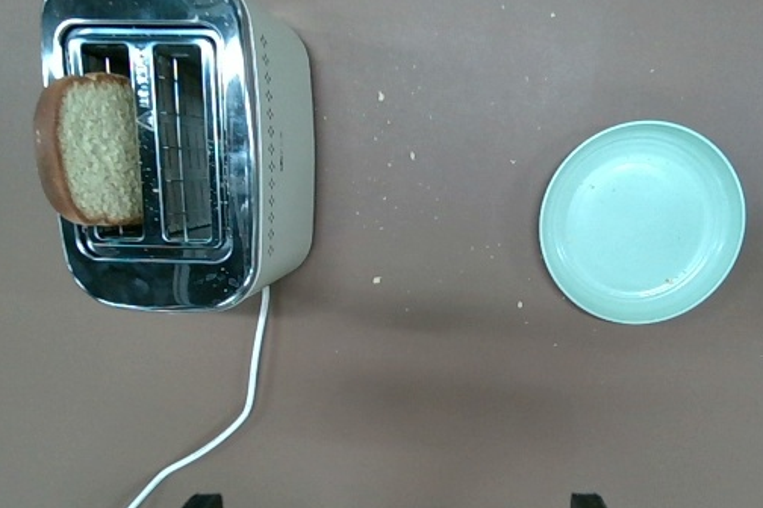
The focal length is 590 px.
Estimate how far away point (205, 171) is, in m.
0.475
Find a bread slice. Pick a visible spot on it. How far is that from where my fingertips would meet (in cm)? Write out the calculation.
Where the fingertips would meet: at (399, 506), depth ≈ 16.4 cm
Bread slice: at (87, 142), depth ≈ 39.5 cm
Forward = object depth - fingertip depth = 39.5 - 16.4 = 23.1 cm
Right of the fingertips ≈ -22.7 cm
Down from the fingertips ≈ -15.9 cm
Total distance = sqrt(forward^2 + right^2 + down^2) = sqrt(23.1^2 + (-22.7)^2 + (-15.9)^2) = 36.1 cm
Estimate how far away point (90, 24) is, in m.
0.402
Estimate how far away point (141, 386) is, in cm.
65.6
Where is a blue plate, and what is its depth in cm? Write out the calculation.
Pixel: (641, 216)
Edges: (539, 222), (744, 222)
Size in pixels = 744 - 539 = 205 px
Actual size ≈ 19.8 cm
Depth = focal length * actual size / size in pixels = 590 * 19.8 / 205 = 57.0 cm
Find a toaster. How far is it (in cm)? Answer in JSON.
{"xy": [217, 70], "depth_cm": 40.7}
